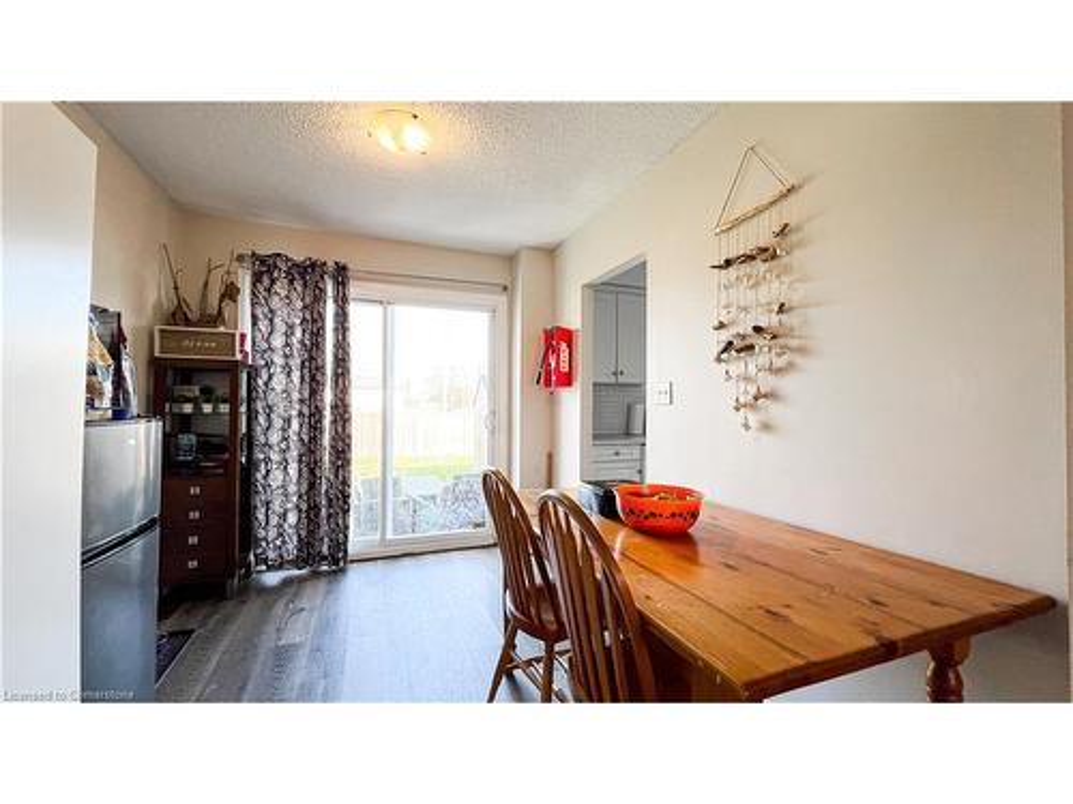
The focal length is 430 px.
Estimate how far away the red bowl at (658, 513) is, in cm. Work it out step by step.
Edge pixels: (615, 504), (702, 508)
True size ~ 26.4 cm
Apparent size = sqrt((702 - 615)**2 + (508 - 504)**2) = 87 px
Distance from the camera = focal length * true size / apparent size = 430 * 26.4 / 87 = 130.5 cm
